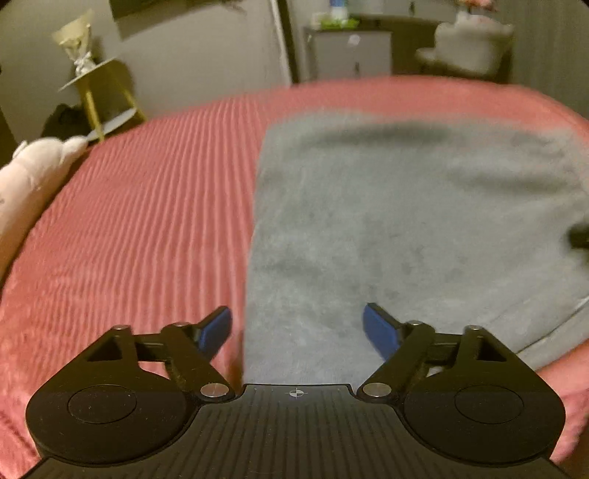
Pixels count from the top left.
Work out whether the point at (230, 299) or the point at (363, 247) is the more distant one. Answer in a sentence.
It would be the point at (230, 299).

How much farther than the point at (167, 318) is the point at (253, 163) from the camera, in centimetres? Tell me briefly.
Approximately 11.5 centimetres.

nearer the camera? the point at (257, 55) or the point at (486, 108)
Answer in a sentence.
It's the point at (486, 108).

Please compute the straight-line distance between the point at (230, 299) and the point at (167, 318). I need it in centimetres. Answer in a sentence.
I get 5.6 centimetres.

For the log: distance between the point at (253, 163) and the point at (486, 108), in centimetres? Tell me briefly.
Around 42.7 centimetres, point to point.

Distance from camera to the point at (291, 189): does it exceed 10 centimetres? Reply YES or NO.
YES

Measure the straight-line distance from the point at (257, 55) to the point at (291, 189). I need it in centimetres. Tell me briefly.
About 177.3 centimetres apart.

